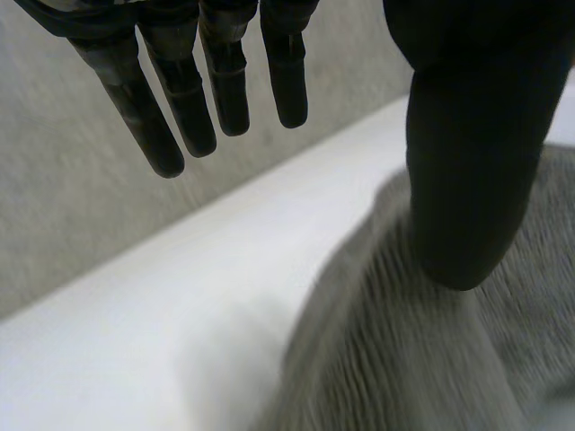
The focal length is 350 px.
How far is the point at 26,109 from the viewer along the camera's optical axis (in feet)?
1.841

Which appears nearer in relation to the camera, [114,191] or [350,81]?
[114,191]

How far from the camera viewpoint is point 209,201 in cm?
73.9

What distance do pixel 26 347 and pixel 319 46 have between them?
0.787m

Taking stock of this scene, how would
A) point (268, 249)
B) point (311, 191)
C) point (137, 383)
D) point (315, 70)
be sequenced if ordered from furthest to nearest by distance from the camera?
point (315, 70), point (311, 191), point (268, 249), point (137, 383)

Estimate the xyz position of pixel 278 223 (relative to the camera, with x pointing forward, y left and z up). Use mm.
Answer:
(560, 15, -7)

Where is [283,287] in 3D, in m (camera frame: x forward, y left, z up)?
(0.418, 0.006, -0.082)

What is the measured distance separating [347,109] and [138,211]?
0.542 meters

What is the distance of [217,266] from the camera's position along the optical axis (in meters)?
0.497

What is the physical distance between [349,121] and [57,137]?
0.630 metres

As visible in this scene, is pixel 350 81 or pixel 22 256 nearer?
pixel 22 256

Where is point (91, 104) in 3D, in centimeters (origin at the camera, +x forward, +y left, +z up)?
(60.4, 34.0, 19.7)

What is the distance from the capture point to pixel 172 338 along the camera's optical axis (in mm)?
389

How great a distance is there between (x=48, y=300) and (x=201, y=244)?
287 millimetres

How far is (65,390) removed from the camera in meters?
0.368

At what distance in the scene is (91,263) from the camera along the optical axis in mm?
644

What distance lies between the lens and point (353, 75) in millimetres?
868

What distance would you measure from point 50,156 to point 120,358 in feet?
1.292

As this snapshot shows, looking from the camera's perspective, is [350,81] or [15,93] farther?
[350,81]

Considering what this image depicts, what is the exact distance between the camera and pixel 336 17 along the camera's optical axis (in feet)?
2.671

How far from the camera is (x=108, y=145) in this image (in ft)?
2.060

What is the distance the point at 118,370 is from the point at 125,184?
1.253ft

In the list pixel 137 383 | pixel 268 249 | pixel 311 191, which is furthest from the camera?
pixel 311 191
